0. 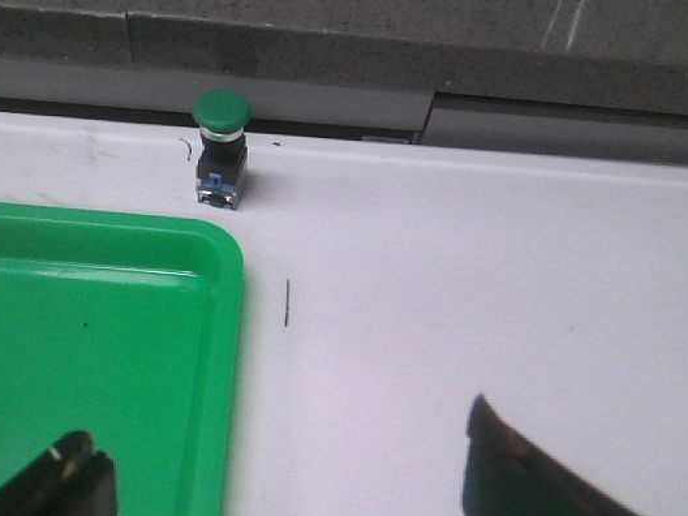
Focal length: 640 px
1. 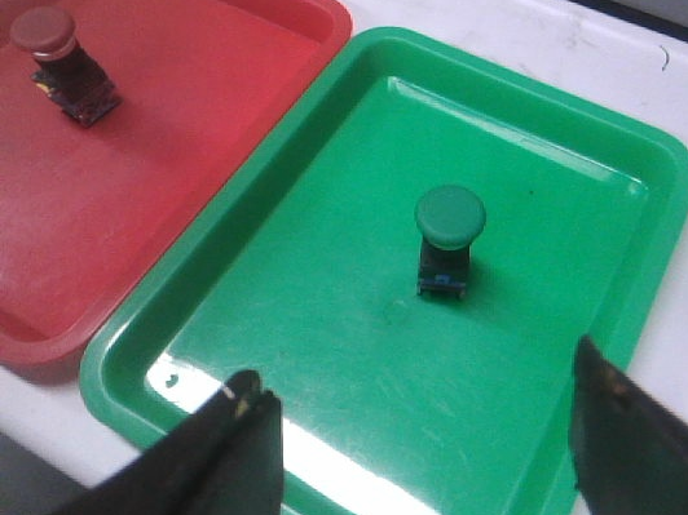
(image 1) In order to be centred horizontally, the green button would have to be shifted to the left.
